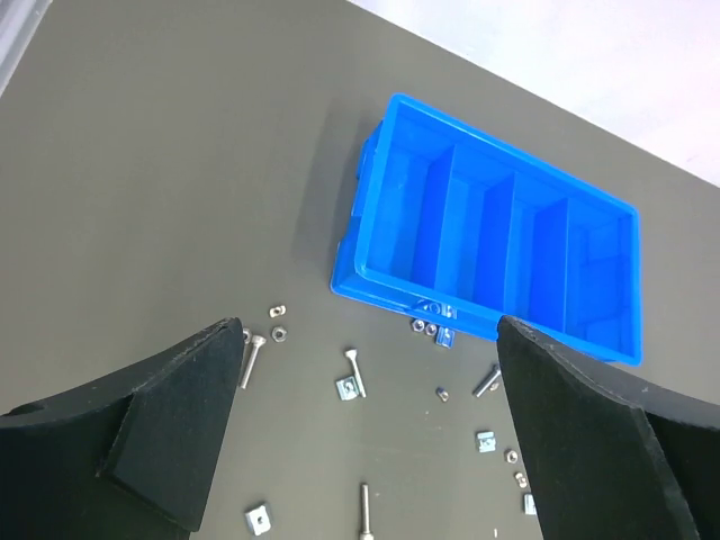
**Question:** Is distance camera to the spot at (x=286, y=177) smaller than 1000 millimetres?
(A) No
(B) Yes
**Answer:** B

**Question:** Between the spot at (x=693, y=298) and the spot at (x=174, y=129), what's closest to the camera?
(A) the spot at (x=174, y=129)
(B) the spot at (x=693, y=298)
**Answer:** A

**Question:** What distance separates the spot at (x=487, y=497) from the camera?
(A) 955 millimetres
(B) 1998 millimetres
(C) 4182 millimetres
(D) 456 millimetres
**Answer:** D

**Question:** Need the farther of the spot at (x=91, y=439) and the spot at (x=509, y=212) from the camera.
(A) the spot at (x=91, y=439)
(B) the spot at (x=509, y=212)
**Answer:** B

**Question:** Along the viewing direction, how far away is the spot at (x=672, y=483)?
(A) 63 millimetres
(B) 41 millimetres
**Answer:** A

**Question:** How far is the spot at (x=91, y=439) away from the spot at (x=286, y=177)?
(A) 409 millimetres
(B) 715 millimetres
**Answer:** A

